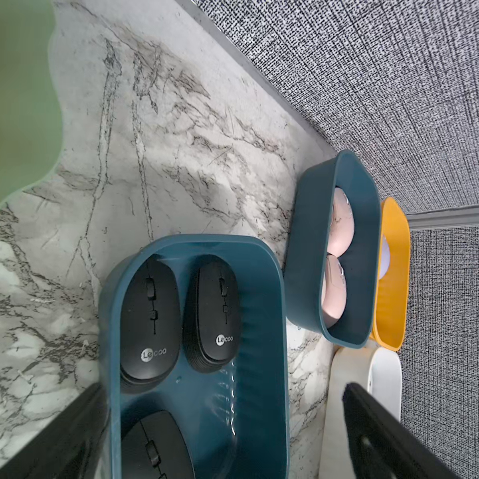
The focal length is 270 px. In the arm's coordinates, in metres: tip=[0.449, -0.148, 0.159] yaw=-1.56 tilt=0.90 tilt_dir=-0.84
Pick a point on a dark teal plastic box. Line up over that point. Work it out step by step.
Dark teal plastic box: at (260, 374)
Going straight down, the gripper lands at: (88, 327)
Gap right in the picture ≈ 0.145 m
Gap up in the picture ≈ -0.058 m
Picture right, in the arm's axes = (cos(yaw), sin(yaw)) = (cos(-1.56), sin(-1.56)) = (0.011, -1.000)
Picture up, in the arm's axes = (-sin(yaw), cos(yaw)) = (1.000, 0.011)
Move = gap right × picture right + gap up × picture up = 0.145 × (0.011, -1.000) + (-0.058) × (1.000, 0.011) = (-0.056, -0.146) m
New position = tip + move = (0.449, -0.148) + (-0.056, -0.146) = (0.393, -0.294) m
Length of the move = √((-0.056)² + (-0.146)²) = 0.156 m
Lined up already (within 0.02 m)? 0.156 ≥ 0.02, so no
